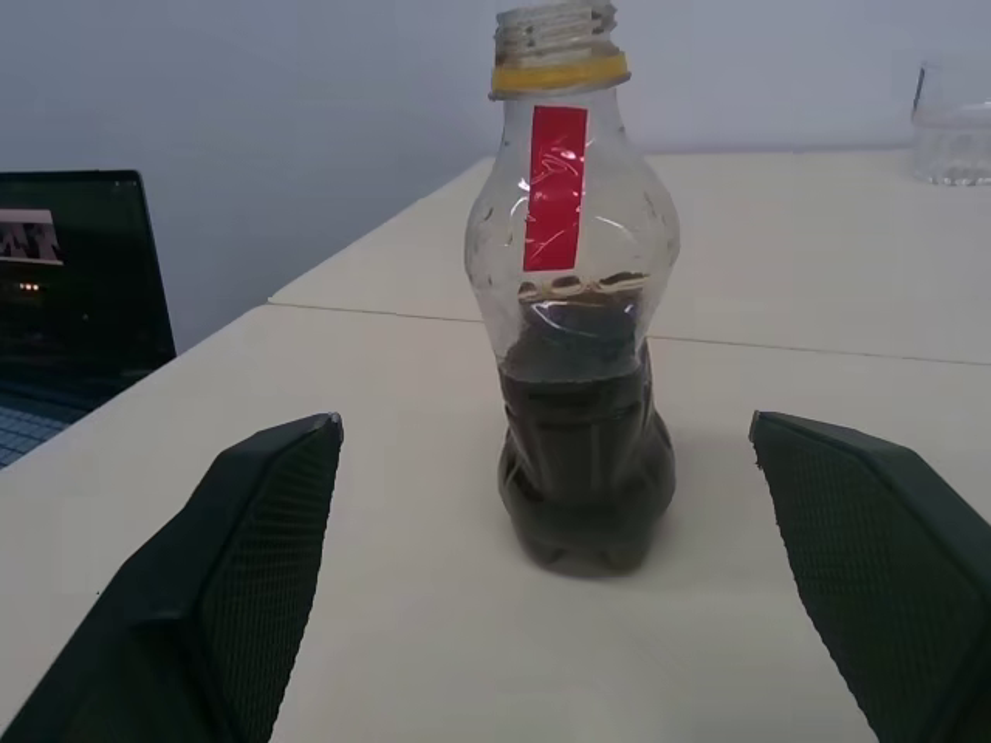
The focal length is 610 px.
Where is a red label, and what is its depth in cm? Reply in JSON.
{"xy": [555, 143], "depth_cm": 14.1}
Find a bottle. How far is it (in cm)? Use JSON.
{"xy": [573, 243], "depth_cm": 14.8}
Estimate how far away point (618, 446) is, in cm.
17.4
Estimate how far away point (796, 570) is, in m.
0.089
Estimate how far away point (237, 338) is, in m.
0.364
